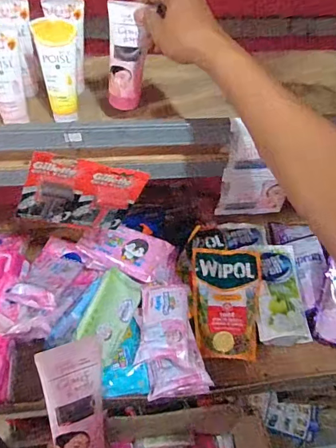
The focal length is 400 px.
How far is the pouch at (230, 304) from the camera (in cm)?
83.2
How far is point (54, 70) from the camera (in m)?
0.551
